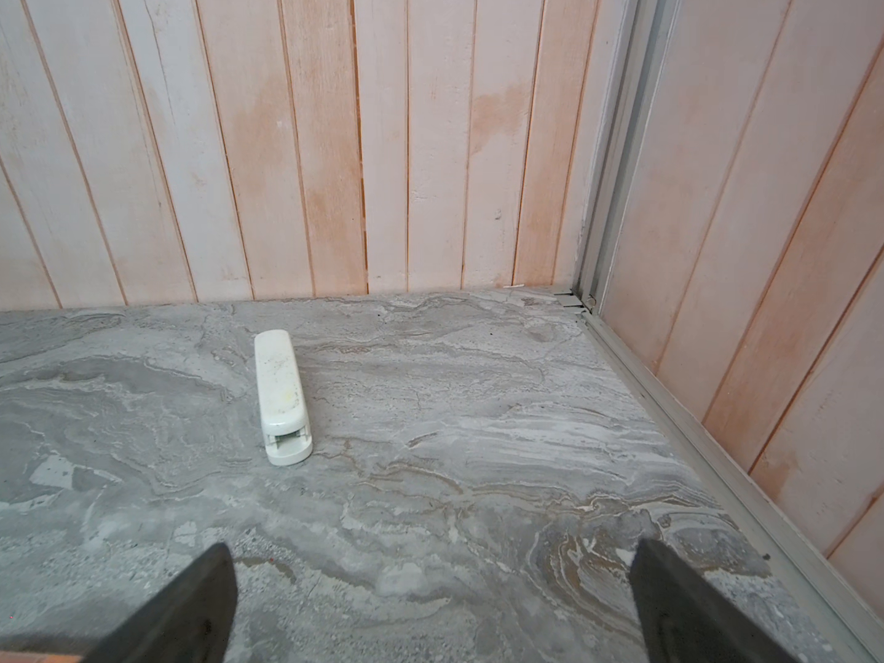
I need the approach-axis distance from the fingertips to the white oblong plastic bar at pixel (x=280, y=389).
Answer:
17.6 centimeters
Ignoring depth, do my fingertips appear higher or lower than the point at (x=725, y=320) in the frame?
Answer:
lower
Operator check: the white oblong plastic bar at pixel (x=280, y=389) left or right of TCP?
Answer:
left
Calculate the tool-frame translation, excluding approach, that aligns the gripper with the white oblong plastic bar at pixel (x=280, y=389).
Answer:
11.2 centimeters to the left, then 7.3 centimeters down
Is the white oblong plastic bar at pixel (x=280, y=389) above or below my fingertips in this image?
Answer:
above
